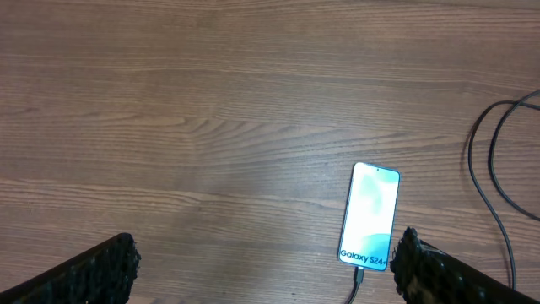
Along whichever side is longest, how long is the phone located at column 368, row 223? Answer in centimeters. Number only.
15.7
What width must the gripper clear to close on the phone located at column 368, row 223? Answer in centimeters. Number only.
7.5
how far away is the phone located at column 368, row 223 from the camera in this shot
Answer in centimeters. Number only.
42.9
